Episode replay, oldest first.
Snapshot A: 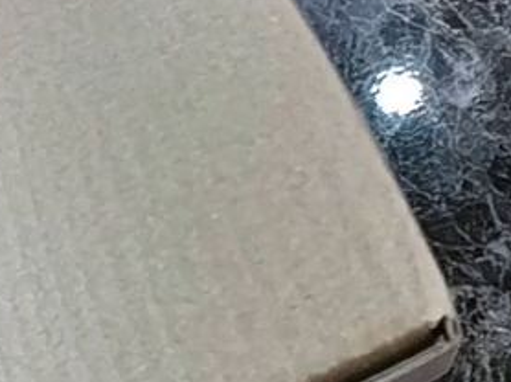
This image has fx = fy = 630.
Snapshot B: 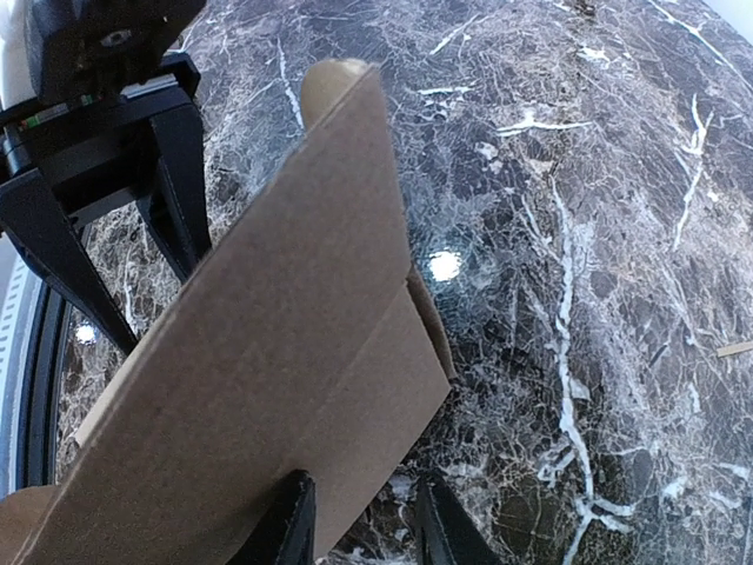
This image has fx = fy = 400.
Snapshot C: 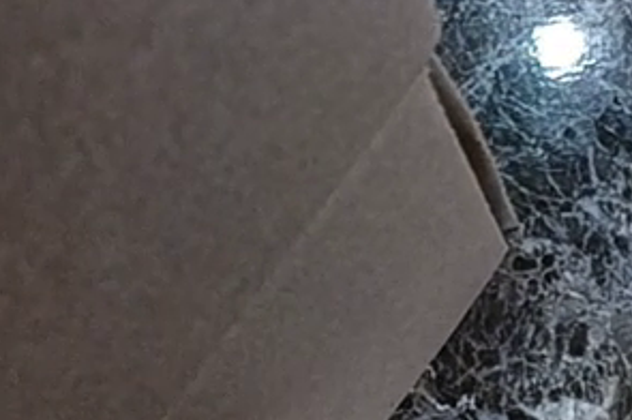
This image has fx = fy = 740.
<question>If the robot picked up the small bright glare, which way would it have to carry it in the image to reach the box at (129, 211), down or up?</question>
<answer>down</answer>
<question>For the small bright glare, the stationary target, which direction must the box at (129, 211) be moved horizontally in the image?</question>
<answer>right</answer>
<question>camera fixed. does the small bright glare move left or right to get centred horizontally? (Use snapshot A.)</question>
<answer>left</answer>
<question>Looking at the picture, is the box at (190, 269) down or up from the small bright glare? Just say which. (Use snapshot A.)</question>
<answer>down</answer>
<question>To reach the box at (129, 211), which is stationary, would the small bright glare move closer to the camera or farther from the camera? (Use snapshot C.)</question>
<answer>closer</answer>
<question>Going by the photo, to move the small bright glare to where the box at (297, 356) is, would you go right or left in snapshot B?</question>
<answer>left</answer>
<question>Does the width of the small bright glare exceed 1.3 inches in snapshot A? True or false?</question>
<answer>false</answer>
